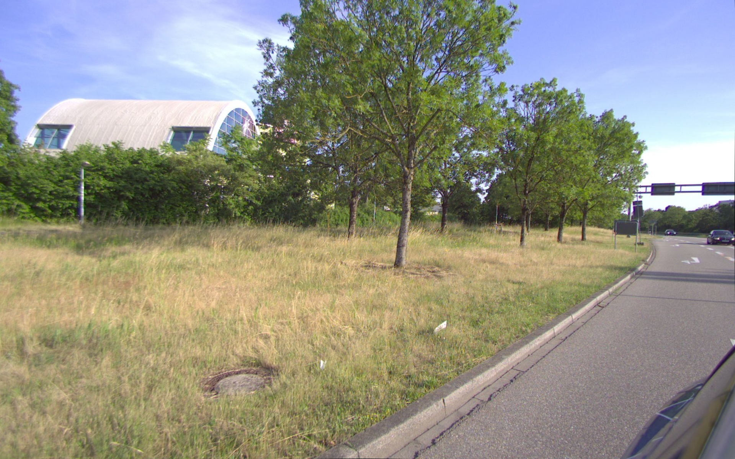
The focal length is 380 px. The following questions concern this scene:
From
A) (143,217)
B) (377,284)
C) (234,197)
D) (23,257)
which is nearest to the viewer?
(377,284)

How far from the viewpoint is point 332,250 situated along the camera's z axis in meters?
13.8

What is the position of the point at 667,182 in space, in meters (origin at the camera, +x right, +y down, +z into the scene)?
(38.74, -5.23, 48.28)

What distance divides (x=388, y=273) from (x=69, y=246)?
9.86m

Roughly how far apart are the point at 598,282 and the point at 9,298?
37.9 feet

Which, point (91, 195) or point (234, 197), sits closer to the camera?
point (91, 195)

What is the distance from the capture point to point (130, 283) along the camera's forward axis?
7.26 m

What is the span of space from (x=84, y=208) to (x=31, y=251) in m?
12.7

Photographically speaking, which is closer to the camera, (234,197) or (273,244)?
(273,244)

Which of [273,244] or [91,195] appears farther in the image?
[91,195]

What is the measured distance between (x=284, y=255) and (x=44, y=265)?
217 inches

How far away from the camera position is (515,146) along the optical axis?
20.8m

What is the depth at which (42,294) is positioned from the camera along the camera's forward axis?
20.9 ft

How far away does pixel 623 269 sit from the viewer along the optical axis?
12107mm

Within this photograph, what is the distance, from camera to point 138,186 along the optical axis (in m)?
22.5

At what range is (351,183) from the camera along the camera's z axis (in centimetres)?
1625

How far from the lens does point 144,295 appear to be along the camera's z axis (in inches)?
249

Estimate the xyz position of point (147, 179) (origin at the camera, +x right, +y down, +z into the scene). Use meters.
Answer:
(-13.25, -2.68, 23.40)

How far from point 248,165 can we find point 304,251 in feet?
55.8

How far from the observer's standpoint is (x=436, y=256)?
13.7 metres

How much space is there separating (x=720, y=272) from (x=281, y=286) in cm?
1414

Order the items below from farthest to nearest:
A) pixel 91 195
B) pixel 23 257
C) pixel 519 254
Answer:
1. pixel 91 195
2. pixel 519 254
3. pixel 23 257

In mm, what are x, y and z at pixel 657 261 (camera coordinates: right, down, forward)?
(12951, 1513, 16680)
